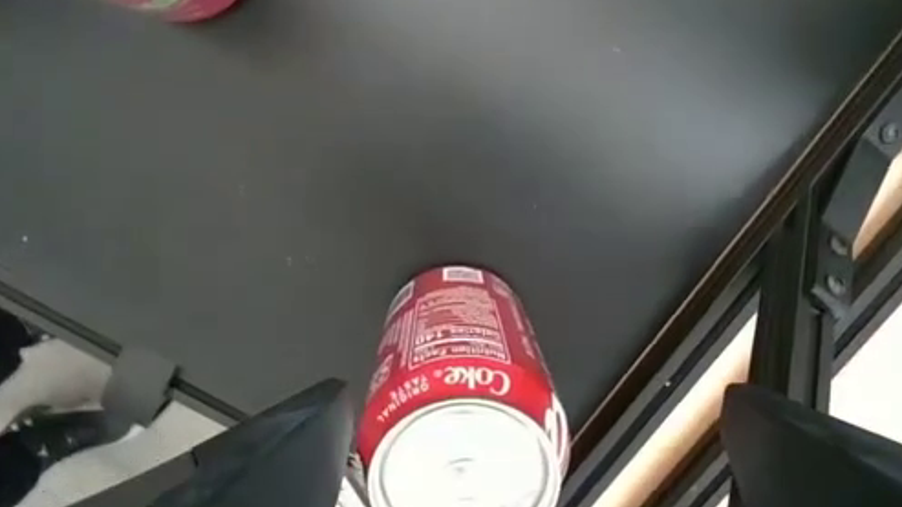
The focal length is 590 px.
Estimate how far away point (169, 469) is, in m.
0.069
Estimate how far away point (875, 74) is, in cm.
25.4
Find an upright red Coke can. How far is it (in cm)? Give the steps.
Location: (452, 412)
Opposite edges: (369, 391), (568, 442)
Apparent size = √((568 − 369)² + (442 − 391)²) = 205 px
Actual size ≈ 6.2 cm
Distance = focal length × actual size / apparent size = 590 × 6.2 / 205 = 17.8 cm
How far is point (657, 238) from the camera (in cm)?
27.8
